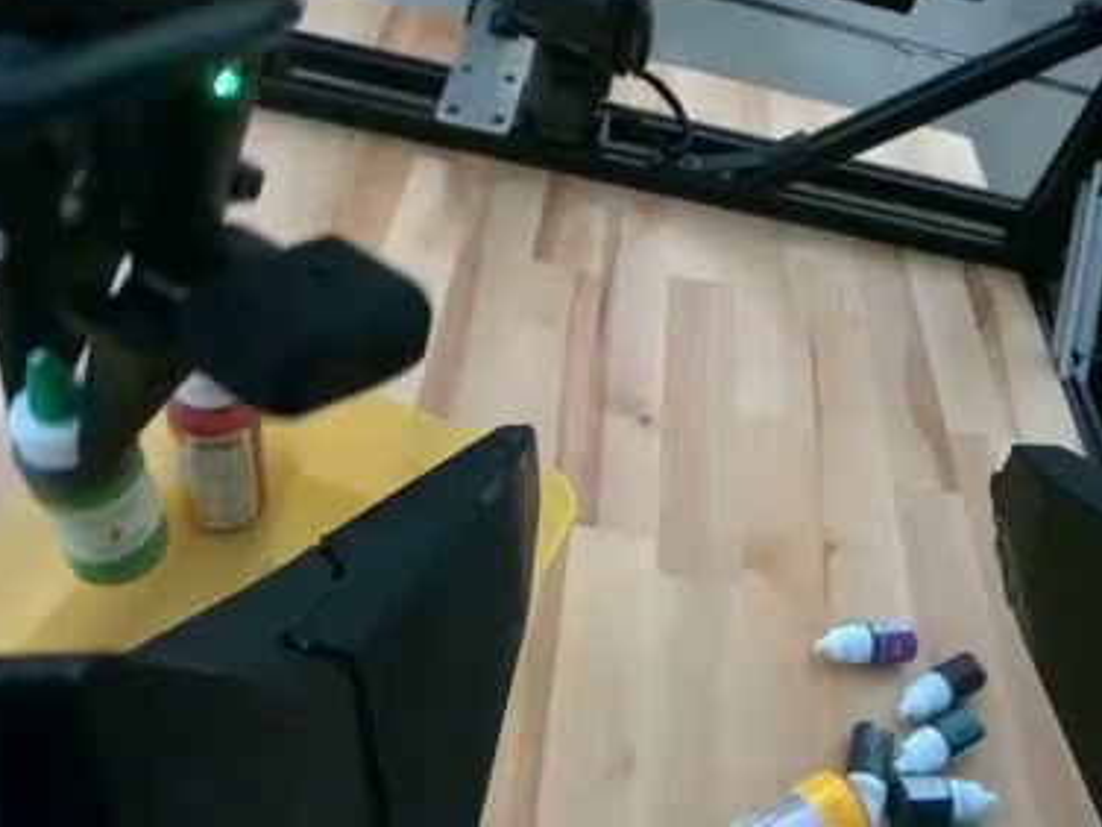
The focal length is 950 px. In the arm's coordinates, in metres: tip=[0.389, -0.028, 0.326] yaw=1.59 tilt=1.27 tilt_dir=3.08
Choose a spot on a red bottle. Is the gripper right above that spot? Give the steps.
Red bottle: at (209, 417)
Where the gripper would land: below the picture
Offset right in the picture ≈ -0.144 m
Offset up in the picture ≈ 0.186 m
Picture right, in the arm's axes = (cos(yaw), sin(yaw)) = (cos(1.59), sin(1.59)) = (-0.019, 1.000)
Picture up, in the arm's axes = (-sin(yaw), cos(yaw)) = (-1.000, -0.019)
Move = offset right × picture right + offset up × picture up = -0.144 × (-0.019, 1.000) + 0.186 × (-1.000, -0.019) = (-0.183, -0.148) m
Target = tip + move = (0.389, -0.028) + (-0.183, -0.148) = (0.206, -0.176) m
Distance to move = √((-0.183)² + (-0.148)²) = 0.235 m
Lined up (within 0.02 m)? 0.235 ≥ 0.02, so no
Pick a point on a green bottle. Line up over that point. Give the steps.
Green bottle: at (106, 517)
Where the gripper would land: below the picture
Offset right in the picture ≈ -0.159 m
Offset up in the picture ≈ 0.134 m
Picture right, in the arm's axes = (cos(yaw), sin(yaw)) = (cos(1.59), sin(1.59)) = (-0.019, 1.000)
Picture up, in the arm's axes = (-sin(yaw), cos(yaw)) = (-1.000, -0.019)
Move = offset right × picture right + offset up × picture up = -0.159 × (-0.019, 1.000) + 0.134 × (-1.000, -0.019) = (-0.131, -0.162) m
Target = tip + move = (0.389, -0.028) + (-0.131, -0.162) = (0.258, -0.190) m
Distance to move = √((-0.131)² + (-0.162)²) = 0.208 m
Lined up already (within 0.02 m)? 0.208 ≥ 0.02, so no
